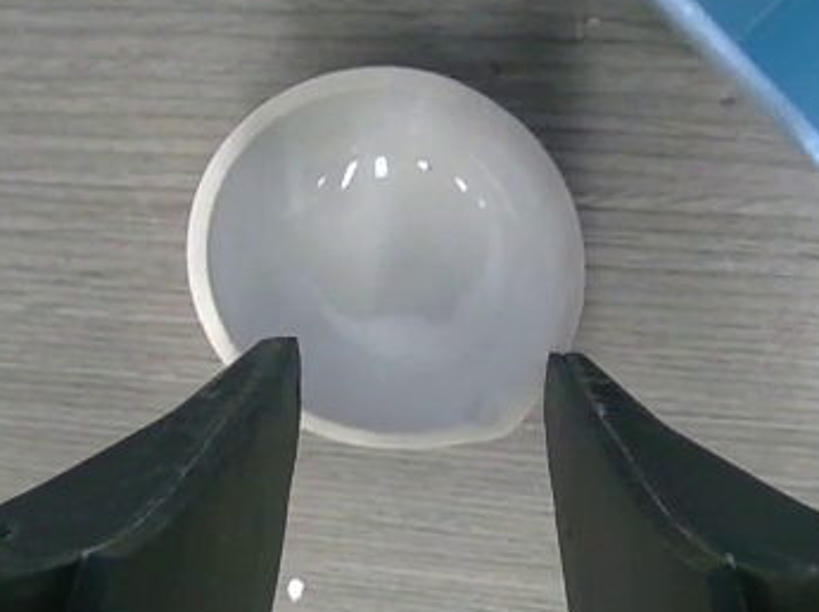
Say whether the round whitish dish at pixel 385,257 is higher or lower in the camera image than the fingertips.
higher
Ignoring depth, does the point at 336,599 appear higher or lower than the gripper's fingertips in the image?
lower
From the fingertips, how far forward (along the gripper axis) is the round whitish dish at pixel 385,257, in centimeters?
2.4 centimeters
